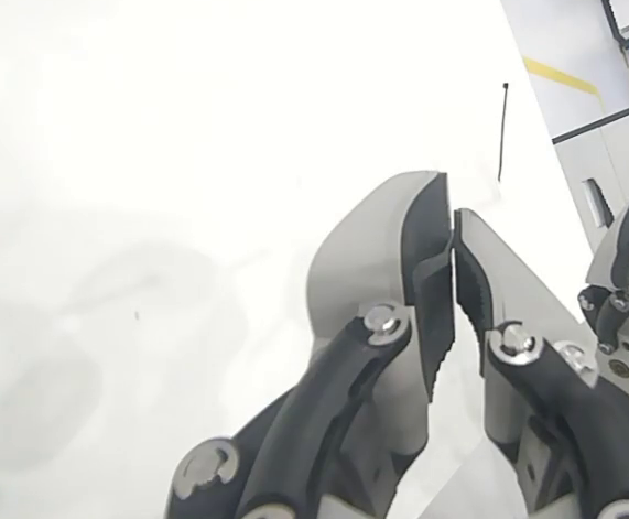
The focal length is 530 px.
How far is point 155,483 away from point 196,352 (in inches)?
1.77

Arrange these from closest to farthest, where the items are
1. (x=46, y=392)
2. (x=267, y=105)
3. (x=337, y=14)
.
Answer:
1. (x=46, y=392)
2. (x=267, y=105)
3. (x=337, y=14)

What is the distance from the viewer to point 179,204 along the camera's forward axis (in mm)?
221

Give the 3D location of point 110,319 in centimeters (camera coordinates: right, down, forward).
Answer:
(-6.7, 1.9, 19.5)

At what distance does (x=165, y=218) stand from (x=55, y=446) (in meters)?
0.084

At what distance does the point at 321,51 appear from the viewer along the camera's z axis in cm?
30.9

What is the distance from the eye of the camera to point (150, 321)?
0.669 feet

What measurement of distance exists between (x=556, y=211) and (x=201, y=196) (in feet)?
1.449

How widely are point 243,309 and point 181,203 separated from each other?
0.167ft

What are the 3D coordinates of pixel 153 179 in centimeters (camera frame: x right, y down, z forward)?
(-6.2, -3.2, 21.6)

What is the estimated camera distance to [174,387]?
20.4cm

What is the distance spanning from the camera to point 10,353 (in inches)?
6.85

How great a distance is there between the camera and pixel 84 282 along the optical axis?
192mm

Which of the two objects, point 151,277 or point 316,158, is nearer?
point 151,277

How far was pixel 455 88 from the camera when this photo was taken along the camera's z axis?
42.7 centimetres

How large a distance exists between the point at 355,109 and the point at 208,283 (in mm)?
157

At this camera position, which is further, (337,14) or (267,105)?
(337,14)

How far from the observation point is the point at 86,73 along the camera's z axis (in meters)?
0.207

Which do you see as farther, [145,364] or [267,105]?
[267,105]

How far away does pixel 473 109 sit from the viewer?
0.441 metres

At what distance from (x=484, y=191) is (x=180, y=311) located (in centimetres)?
29.1

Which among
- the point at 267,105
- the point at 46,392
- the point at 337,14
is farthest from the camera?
the point at 337,14

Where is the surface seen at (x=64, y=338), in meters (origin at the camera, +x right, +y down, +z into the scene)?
(-0.077, 0.024, 0.184)
